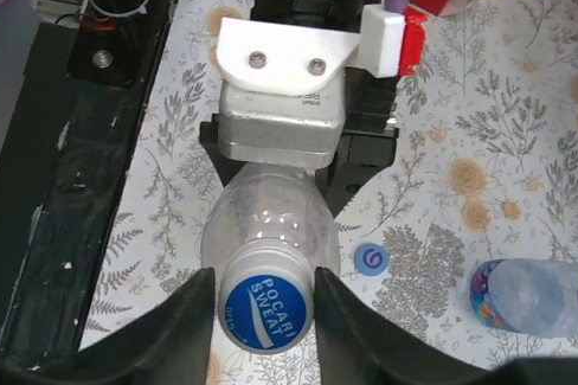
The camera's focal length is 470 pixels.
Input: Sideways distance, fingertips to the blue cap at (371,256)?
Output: right: 0.098 m
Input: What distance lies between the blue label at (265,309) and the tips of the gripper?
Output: about 0.014 m
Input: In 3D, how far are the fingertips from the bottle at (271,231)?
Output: about 0.024 m
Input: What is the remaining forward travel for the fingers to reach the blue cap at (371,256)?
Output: about 0.177 m
